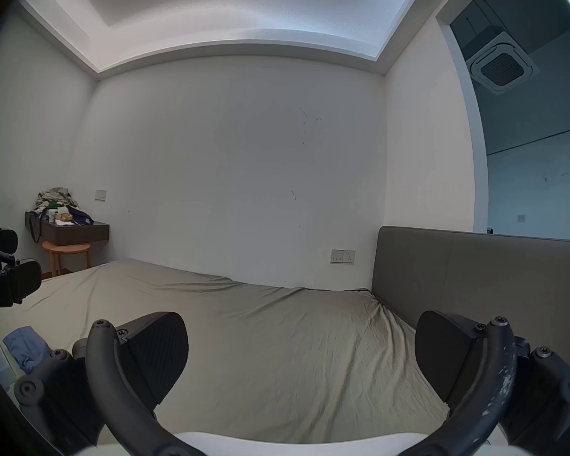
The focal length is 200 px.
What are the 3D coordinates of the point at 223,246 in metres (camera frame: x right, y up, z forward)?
(-0.438, -0.132, 1.419)

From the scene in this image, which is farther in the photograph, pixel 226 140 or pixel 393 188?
pixel 226 140

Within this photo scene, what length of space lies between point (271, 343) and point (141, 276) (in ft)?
3.270

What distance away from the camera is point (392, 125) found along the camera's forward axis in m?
1.277

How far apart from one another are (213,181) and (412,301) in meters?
1.460

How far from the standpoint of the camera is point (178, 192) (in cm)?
140.2

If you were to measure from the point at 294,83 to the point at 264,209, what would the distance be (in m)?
1.053

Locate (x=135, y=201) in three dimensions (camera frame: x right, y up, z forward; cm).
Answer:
(-125.6, 19.4, 140.7)

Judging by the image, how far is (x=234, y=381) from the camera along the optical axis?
0.490m

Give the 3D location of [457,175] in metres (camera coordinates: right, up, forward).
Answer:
(0.766, 0.222, 0.663)

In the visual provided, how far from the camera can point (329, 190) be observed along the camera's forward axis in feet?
4.582

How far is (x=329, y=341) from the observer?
75.9 centimetres

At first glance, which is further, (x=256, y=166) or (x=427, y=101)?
(x=256, y=166)

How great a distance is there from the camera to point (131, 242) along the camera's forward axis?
1424mm

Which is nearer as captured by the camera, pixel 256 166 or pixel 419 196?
pixel 419 196

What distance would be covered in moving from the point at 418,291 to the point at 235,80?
193.6cm

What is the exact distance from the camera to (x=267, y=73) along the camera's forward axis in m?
1.351

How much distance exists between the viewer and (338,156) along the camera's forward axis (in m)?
1.383

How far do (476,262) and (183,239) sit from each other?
1.699 meters

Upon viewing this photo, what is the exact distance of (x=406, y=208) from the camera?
109.9cm

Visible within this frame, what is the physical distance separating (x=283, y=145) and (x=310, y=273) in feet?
3.069
